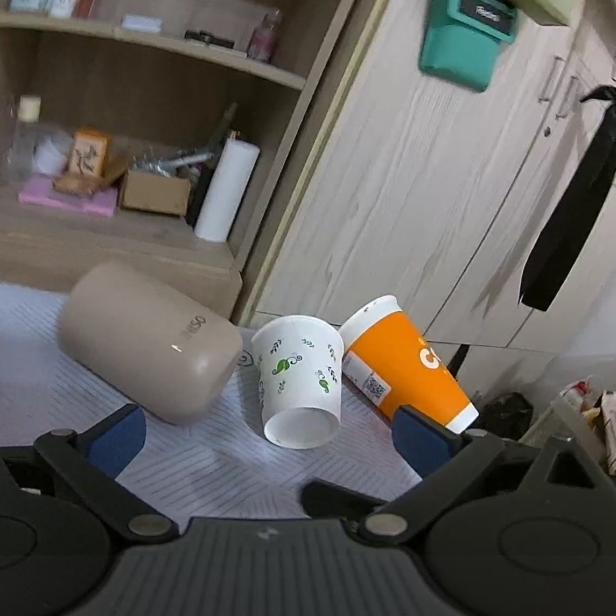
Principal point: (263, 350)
Q: Give the 3D coordinates of the beige bottle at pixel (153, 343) relative to the camera origin, in cm, with the axis convention x right, y down, z forward.
A: -6.2, 1.7, 21.7
